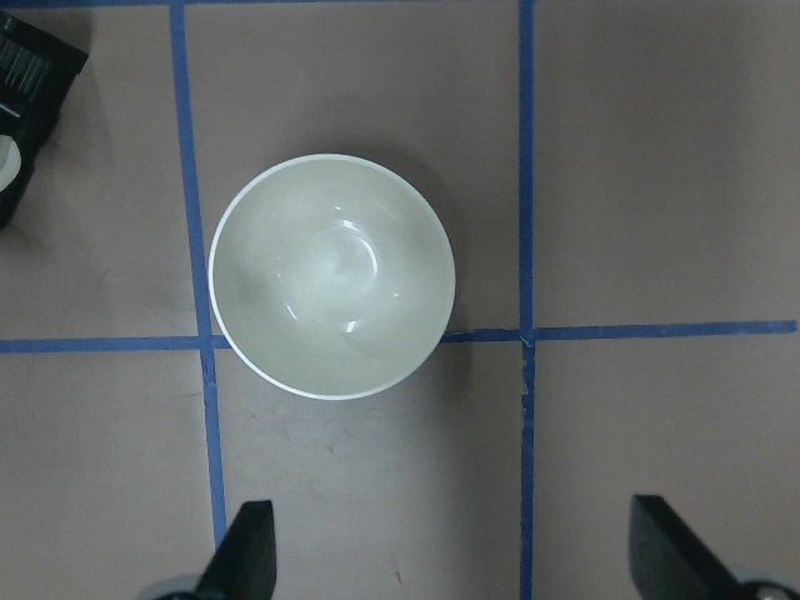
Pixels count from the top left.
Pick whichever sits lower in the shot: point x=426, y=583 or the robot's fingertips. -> point x=426, y=583
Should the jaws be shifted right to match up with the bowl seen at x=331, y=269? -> no
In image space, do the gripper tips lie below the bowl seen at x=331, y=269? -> yes
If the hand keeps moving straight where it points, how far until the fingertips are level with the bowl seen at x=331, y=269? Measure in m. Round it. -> about 0.27 meters
